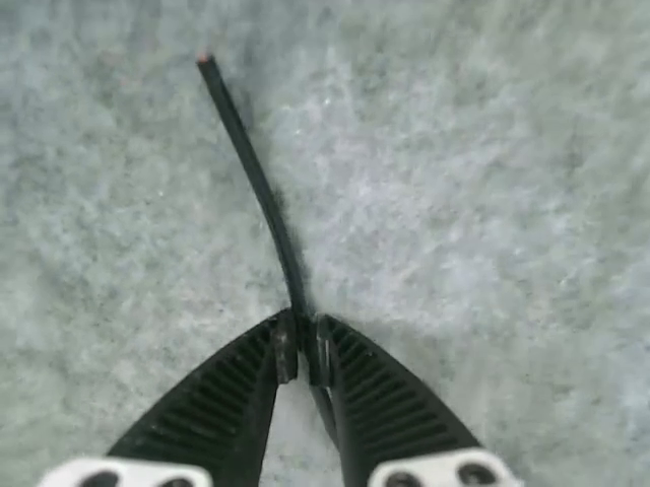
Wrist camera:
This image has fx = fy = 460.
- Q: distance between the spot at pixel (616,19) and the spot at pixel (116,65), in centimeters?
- 9.9 cm
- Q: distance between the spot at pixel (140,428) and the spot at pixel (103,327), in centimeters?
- 5.5 cm
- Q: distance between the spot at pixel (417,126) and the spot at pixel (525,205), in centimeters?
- 3.1 cm
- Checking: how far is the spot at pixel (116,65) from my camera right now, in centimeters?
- 9.5 cm
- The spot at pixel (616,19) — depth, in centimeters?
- 8.6 cm
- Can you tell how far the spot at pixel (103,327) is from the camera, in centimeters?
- 12.7 cm
